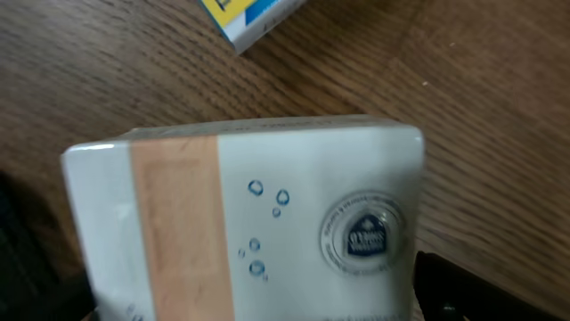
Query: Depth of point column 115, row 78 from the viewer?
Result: 9.1cm.
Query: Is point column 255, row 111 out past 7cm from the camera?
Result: Yes.
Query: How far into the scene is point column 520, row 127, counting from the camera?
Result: 10.4cm.
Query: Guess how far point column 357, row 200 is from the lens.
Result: 6.7cm.
